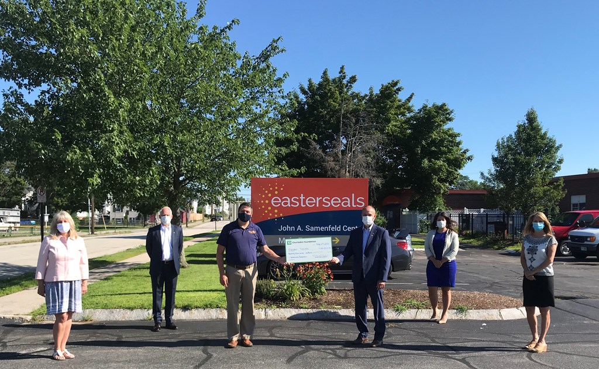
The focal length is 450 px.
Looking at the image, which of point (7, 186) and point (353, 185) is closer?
point (353, 185)

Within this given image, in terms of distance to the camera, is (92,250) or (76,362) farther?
(92,250)

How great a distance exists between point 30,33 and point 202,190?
5.94 m

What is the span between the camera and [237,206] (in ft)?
59.6

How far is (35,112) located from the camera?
10.5 meters

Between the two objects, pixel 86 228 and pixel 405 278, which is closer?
pixel 405 278

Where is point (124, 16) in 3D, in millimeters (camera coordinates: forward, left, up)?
(10891, 4274, 4110)

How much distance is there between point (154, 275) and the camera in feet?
22.4

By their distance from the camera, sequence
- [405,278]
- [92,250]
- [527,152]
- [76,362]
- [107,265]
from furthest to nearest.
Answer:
1. [527,152]
2. [92,250]
3. [107,265]
4. [405,278]
5. [76,362]

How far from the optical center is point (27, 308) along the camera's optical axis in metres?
8.13

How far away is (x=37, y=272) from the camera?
5410 mm

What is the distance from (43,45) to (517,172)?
24.2 m

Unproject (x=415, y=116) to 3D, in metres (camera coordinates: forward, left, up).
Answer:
(29.53, -7.64, 4.49)

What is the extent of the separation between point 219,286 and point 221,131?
434 centimetres

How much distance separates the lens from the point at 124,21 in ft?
35.8

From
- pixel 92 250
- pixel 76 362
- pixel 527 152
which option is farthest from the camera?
pixel 527 152

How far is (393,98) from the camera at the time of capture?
2959 cm

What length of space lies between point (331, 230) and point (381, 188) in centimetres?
1977

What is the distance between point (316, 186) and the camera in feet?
33.8

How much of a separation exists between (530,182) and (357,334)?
20938 mm

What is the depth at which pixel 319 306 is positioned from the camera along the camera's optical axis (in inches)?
313

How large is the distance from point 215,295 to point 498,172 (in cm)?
2312

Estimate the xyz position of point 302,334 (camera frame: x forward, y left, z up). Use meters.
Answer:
(6.57, -0.05, -2.21)
